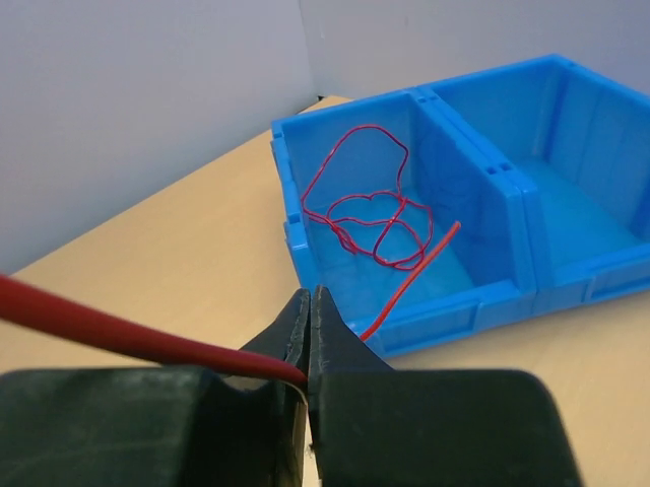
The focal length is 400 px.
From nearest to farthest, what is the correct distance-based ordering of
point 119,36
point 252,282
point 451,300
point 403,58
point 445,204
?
1. point 451,300
2. point 445,204
3. point 252,282
4. point 119,36
5. point 403,58

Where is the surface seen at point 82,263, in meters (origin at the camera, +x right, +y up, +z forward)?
(-0.287, -0.020, 0.468)

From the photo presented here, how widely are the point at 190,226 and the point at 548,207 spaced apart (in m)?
0.393

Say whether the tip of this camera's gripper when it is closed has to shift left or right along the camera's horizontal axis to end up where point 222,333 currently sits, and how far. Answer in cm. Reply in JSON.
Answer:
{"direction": "left", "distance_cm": 8.6}

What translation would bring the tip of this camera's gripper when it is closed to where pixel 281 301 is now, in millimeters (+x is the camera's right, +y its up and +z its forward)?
(-36, -31, 219)

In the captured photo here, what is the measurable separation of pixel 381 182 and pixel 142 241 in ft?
0.950

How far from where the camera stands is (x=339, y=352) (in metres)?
0.087

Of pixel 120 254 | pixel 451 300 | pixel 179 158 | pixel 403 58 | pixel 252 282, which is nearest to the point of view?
pixel 451 300

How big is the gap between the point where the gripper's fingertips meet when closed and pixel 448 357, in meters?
0.188

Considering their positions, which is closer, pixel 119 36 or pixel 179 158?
pixel 119 36

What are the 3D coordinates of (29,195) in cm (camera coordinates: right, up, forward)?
(-37.6, 6.5, 50.2)

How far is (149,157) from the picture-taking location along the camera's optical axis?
0.587m

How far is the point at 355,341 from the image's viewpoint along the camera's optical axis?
94 millimetres

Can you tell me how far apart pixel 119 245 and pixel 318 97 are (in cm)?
45.6

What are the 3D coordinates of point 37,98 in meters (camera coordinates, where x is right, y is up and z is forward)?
(-0.345, 0.176, 0.472)

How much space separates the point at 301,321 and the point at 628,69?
0.467m

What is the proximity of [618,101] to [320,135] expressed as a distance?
0.849 feet

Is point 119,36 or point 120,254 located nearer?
point 120,254

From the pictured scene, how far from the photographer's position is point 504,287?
0.875 ft

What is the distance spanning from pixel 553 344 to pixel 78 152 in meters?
0.576

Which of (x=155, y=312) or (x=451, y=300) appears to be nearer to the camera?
(x=451, y=300)

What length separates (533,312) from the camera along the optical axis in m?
0.278

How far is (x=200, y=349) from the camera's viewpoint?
0.061 m

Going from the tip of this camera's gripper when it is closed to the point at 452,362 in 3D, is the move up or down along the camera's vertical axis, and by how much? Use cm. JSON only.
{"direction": "down", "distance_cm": 6.6}

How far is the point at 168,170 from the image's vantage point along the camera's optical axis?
0.613 meters

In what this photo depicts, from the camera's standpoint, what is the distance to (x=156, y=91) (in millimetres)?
561

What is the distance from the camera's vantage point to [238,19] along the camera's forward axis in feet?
1.986
